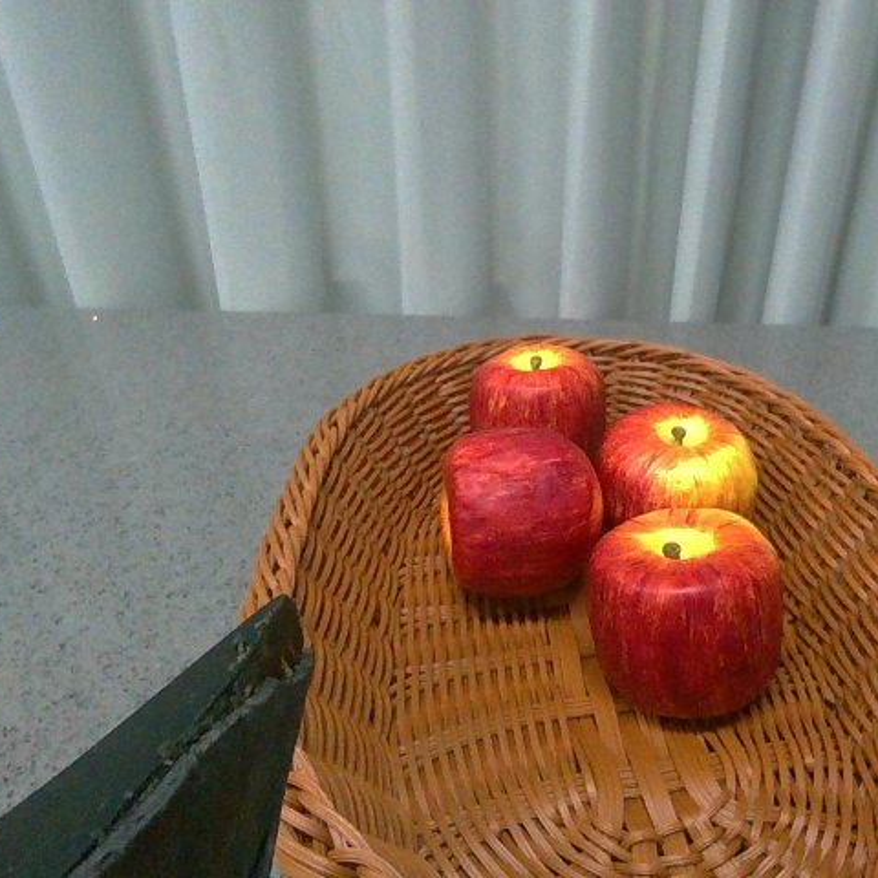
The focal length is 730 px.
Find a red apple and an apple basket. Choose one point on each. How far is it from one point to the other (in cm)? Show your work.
Red apple: pixel (685, 599), depth ≈ 22.9 cm
Apple basket: pixel (469, 745), depth ≈ 24.5 cm
Gap in the image plane ≈ 8.7 cm
Depth gap = 24.5 - 22.9 = 1.6 cm
Distance = sqrt(gap in the image plane^2 + depth gap^2) = sqrt(8.7^2 + 1.6^2) = 8.8 cm
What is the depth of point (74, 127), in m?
0.580
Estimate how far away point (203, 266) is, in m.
0.667
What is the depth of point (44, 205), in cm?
62.7
